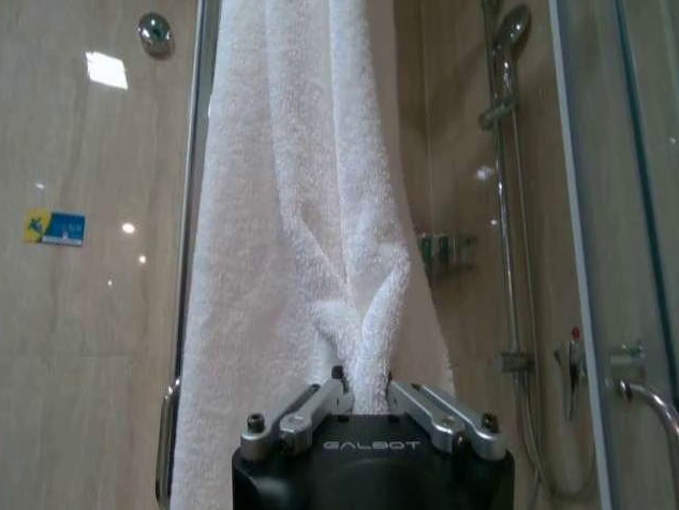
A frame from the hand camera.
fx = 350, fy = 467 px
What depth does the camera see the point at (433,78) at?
about 54.2 inches

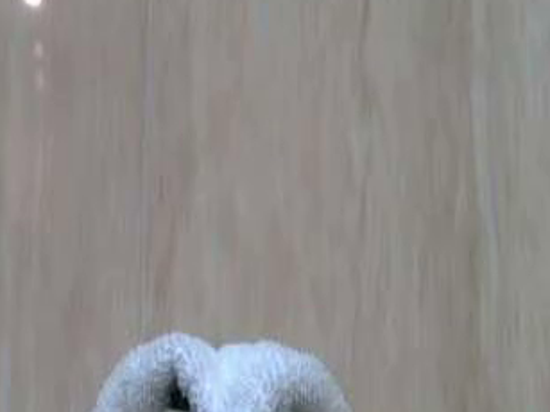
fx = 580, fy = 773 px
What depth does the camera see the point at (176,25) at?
about 11.3 inches

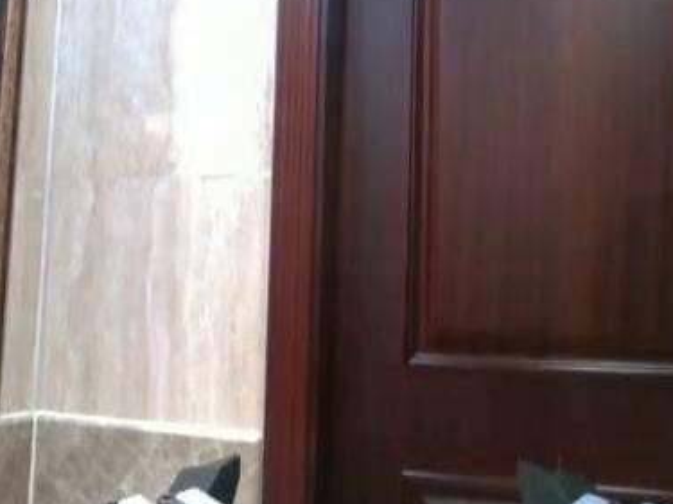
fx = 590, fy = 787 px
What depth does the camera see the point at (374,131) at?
about 38.6 inches

